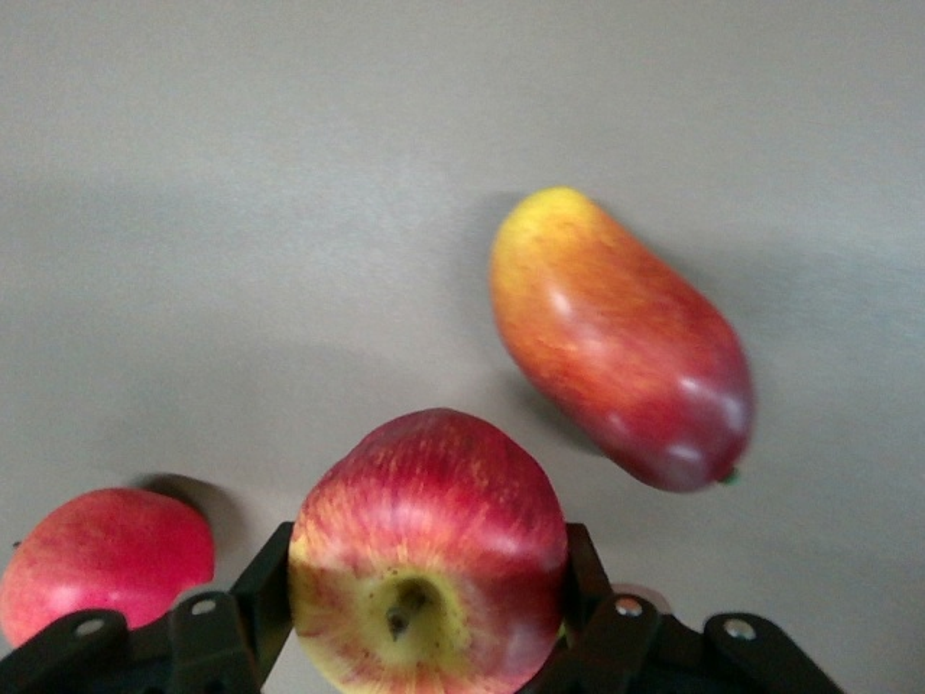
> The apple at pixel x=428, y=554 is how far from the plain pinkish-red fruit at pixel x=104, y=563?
16.9 cm
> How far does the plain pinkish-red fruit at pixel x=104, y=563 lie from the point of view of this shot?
21.8 cm
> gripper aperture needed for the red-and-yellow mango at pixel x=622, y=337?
6.0 cm
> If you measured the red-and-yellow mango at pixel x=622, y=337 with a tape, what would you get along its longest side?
11.5 cm
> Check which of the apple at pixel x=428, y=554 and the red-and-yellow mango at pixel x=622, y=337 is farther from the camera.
The red-and-yellow mango
